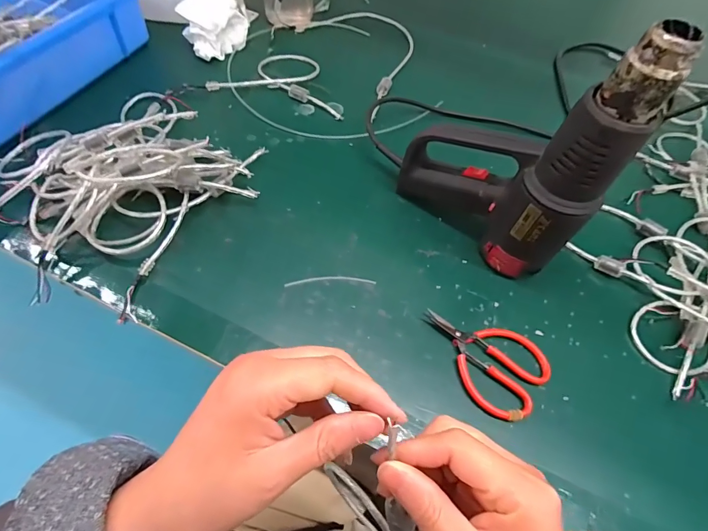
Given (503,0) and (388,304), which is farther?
(503,0)

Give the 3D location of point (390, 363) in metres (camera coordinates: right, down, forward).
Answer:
(0.033, 0.090, 0.357)

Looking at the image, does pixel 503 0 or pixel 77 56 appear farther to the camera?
pixel 503 0

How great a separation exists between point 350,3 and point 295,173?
395 mm

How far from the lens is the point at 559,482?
0.32 meters

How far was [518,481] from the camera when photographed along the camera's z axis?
0.544 feet

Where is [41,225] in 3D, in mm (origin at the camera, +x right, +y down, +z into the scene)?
(-311, -39, 381)

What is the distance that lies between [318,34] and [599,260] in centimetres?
51.2

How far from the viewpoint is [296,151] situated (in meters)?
0.49

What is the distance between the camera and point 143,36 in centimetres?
55.4

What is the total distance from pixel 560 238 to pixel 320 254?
231mm

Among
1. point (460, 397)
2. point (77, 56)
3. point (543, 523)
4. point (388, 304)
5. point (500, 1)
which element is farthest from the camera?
point (500, 1)

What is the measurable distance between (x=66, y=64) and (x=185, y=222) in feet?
0.86

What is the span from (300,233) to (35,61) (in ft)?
1.14

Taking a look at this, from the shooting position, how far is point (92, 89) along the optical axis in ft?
1.68

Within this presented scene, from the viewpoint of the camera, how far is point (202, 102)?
20.26 inches

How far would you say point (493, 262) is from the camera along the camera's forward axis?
411 millimetres

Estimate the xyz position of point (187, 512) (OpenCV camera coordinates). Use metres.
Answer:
(-0.069, 0.102, 0.153)

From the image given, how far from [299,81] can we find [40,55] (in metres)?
0.29

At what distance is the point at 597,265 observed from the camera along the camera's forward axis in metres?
0.42

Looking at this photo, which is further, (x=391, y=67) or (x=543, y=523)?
(x=391, y=67)

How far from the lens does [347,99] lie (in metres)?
0.54

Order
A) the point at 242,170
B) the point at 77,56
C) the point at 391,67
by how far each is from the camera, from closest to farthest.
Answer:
the point at 242,170
the point at 77,56
the point at 391,67
